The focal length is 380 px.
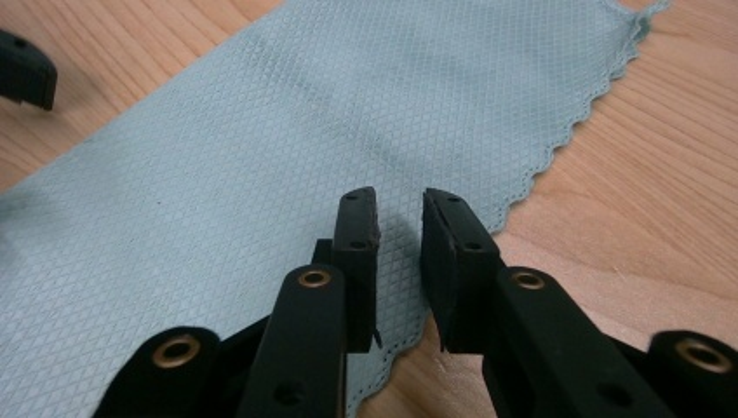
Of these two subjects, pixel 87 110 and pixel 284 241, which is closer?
pixel 284 241

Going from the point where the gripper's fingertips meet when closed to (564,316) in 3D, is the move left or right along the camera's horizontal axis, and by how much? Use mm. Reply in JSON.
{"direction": "right", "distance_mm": 22}

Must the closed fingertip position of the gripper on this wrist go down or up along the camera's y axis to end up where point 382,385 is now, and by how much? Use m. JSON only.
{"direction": "down", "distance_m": 0.038}

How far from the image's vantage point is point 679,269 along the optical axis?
0.360ft

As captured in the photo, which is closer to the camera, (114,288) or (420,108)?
(114,288)

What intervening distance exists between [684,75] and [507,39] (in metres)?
0.07

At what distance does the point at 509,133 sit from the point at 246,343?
0.361ft

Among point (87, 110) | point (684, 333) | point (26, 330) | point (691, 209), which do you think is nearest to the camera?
point (684, 333)

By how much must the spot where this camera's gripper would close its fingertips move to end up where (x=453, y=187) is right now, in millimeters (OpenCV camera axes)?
(17, -13, 2)

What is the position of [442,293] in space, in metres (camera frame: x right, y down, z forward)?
(0.016, 0.018, 0.079)

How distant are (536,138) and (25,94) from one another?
0.18 metres

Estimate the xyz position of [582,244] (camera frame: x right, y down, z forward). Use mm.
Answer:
(64, 11, 114)

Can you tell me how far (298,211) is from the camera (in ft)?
0.34

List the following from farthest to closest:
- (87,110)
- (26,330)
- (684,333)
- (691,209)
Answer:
(87,110) → (691,209) → (26,330) → (684,333)

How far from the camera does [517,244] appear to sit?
114mm

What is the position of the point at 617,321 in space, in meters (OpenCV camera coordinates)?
(0.068, 0.031, 0.103)

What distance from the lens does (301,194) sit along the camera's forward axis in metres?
0.11

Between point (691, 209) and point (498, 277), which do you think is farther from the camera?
point (691, 209)

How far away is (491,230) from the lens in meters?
0.11

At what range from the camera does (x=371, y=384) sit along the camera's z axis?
0.300 feet

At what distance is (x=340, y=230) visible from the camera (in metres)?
0.08

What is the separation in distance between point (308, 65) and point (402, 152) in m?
0.06

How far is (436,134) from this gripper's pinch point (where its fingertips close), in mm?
40

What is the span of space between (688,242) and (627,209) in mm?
19

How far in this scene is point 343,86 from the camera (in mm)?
141

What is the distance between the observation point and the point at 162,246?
0.326ft

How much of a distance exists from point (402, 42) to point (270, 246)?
3.96 inches
